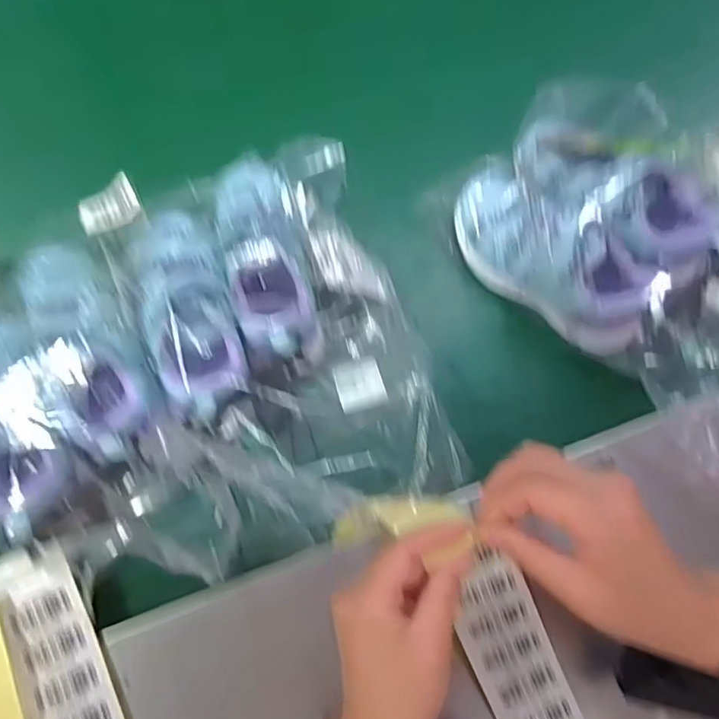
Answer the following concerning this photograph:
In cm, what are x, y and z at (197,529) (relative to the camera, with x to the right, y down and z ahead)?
(-10.8, 11.4, 37.6)

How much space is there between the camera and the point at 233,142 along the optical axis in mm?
571

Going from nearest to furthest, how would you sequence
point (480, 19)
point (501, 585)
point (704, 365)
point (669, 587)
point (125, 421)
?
1. point (669, 587)
2. point (501, 585)
3. point (125, 421)
4. point (704, 365)
5. point (480, 19)

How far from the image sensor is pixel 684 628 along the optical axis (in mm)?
284

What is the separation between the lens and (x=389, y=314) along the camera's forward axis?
47.0 centimetres

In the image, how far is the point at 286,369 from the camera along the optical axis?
1.395 ft

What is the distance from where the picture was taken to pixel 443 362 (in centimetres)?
47.4

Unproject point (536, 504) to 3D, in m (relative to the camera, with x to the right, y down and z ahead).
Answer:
(0.095, 0.078, 0.305)

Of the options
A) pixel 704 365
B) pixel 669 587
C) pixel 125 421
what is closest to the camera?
pixel 669 587

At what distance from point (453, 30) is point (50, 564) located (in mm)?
554

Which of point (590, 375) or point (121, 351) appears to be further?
point (590, 375)

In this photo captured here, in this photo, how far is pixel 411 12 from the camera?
1.813 ft

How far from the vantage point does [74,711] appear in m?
0.350

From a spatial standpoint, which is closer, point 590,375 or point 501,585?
point 501,585

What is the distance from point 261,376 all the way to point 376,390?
0.098 meters

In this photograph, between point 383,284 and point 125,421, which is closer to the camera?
point 125,421

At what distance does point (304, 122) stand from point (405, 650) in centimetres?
48.5

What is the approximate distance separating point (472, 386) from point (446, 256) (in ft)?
0.423

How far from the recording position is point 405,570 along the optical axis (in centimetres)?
31.7

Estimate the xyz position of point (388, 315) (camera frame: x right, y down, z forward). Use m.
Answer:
(0.023, -0.036, 0.471)

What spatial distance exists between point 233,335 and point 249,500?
12.0 cm

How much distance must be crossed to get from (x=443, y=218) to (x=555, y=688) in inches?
14.95

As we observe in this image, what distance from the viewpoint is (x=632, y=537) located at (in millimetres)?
284
